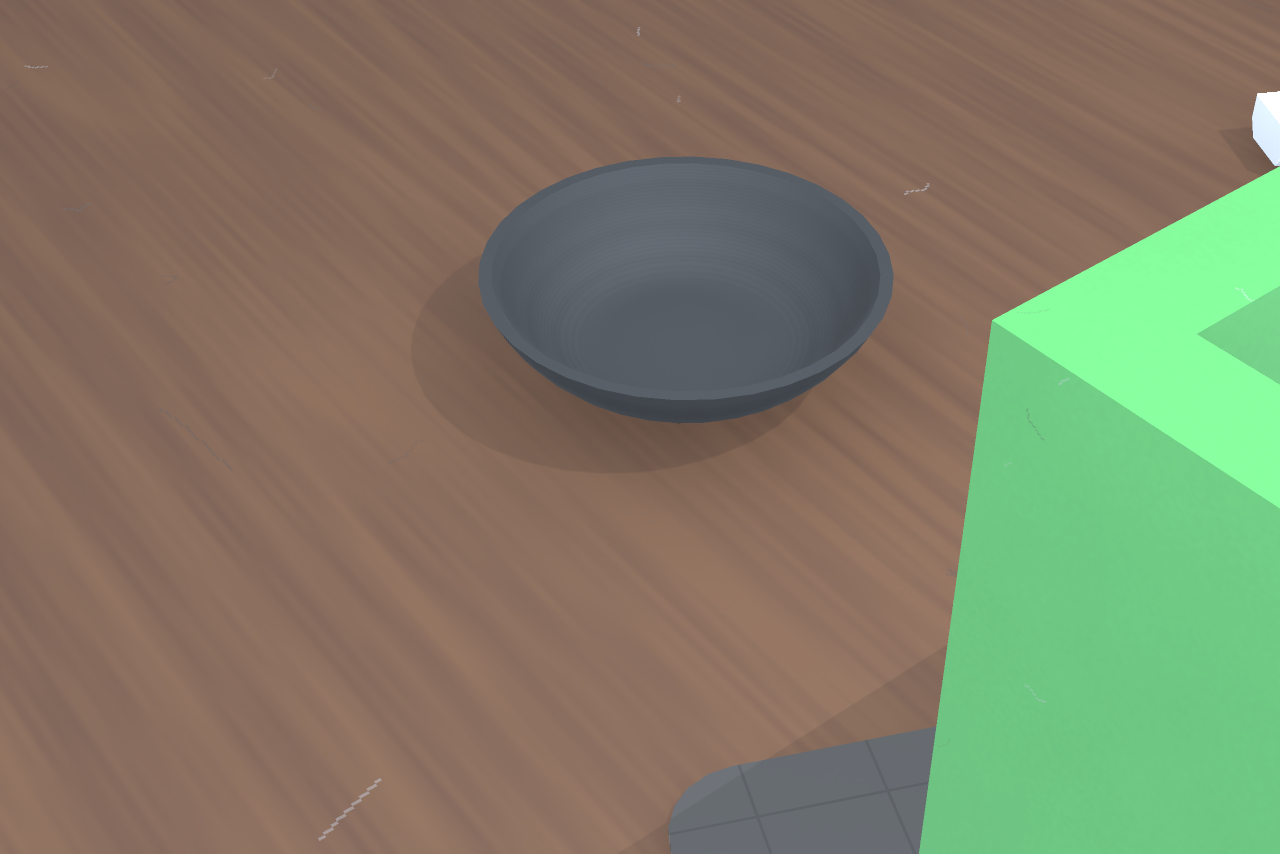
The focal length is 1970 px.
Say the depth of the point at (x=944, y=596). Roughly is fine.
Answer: 401 mm
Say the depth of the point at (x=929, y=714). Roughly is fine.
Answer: 377 mm
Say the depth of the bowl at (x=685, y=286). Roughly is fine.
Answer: 476 mm
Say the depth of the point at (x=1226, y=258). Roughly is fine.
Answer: 197 mm
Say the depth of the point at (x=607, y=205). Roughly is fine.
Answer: 478 mm
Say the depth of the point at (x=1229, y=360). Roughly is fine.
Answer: 184 mm
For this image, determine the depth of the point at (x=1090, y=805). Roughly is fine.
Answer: 209 mm
